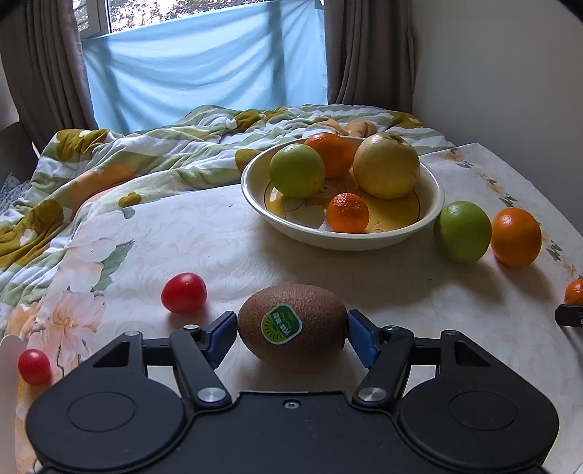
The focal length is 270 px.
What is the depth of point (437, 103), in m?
0.98
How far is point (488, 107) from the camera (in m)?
0.70
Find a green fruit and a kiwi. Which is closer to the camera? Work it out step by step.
Green fruit: pixel (462, 229), depth: about 18.3 cm
Kiwi: pixel (302, 346), depth: about 12.2 cm
Compare the depths: 12.2 < 18.3
Answer: kiwi
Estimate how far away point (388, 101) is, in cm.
123.8
